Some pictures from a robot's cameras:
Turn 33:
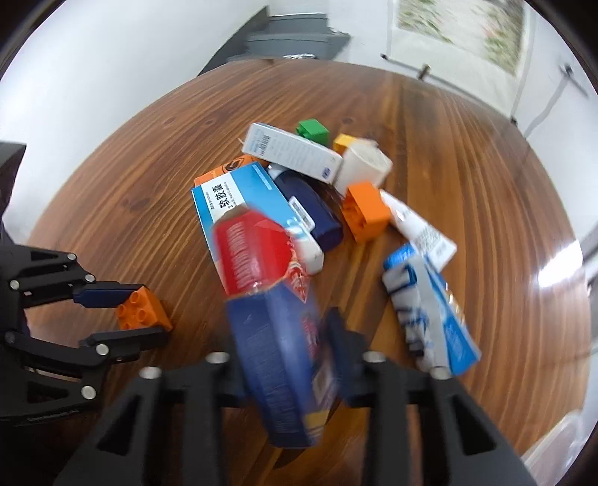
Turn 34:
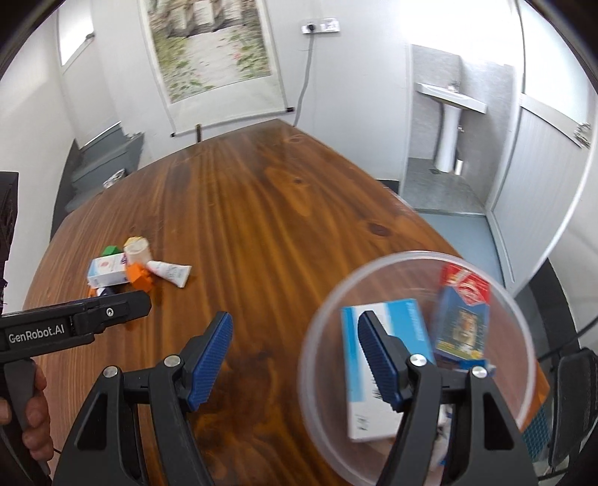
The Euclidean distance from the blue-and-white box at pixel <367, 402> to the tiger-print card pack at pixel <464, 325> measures 106 millimetres.
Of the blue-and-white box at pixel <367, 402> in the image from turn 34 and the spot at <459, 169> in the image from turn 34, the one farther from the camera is the spot at <459, 169> in the image from turn 34.
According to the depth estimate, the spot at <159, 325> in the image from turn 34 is 225 millimetres from the camera.
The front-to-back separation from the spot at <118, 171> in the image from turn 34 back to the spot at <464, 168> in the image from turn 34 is 416 millimetres.
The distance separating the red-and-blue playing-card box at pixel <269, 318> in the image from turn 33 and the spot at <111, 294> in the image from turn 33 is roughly 126 millimetres.
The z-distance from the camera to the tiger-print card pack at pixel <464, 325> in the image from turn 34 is 147 millimetres.
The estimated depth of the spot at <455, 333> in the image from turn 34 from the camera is 145 millimetres.
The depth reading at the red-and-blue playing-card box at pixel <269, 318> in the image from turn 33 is 76 millimetres.
